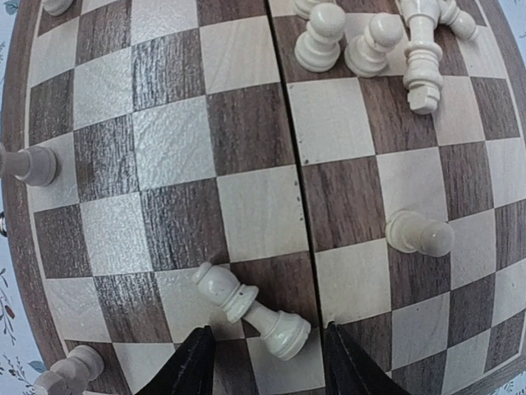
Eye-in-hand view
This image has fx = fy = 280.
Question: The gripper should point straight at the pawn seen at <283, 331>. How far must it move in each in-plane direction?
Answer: right: 0.5 cm and up: 1.1 cm

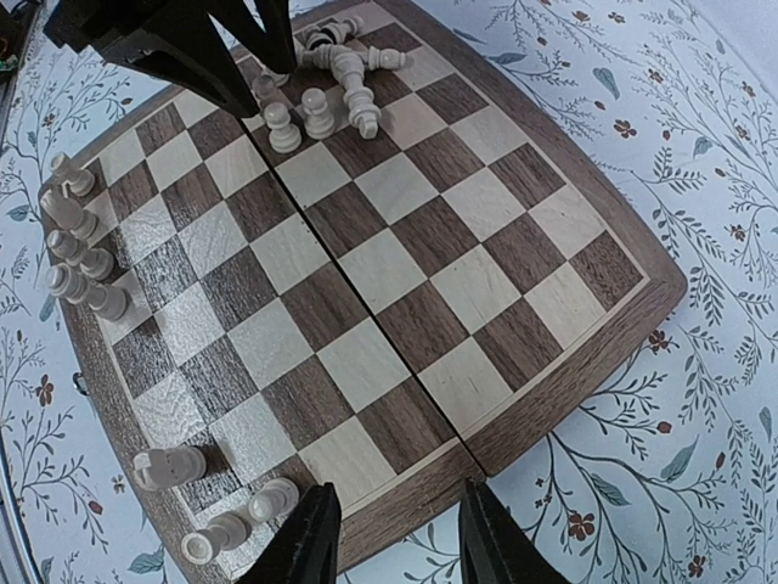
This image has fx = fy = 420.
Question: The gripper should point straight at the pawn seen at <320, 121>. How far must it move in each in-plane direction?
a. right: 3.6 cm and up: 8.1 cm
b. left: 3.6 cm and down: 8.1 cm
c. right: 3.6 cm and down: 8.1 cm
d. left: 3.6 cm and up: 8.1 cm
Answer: d. left: 3.6 cm and up: 8.1 cm

